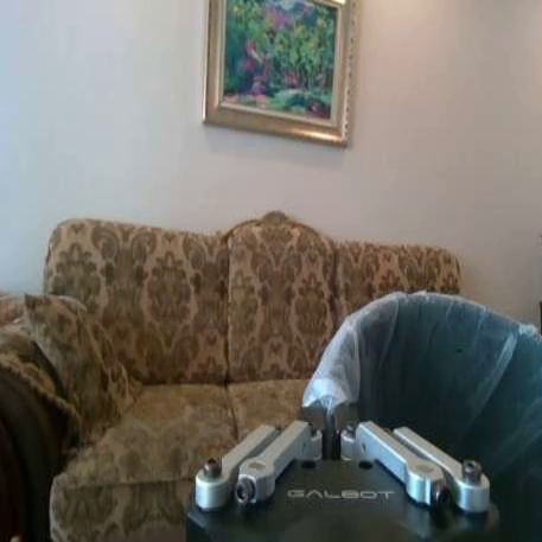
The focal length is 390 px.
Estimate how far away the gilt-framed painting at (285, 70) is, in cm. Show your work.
True span ≈ 79.4 cm
Opposite edges: (206, 68), (351, 73)
Apparent span = √((351 - 206)² + (73 - 68)²) = 145 px
Distance from the camera = focal length · true span / apparent span = 390 · 79.4 / 145 = 213.6 cm
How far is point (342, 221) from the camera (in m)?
2.261
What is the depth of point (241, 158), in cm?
205.8
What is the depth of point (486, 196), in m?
2.579
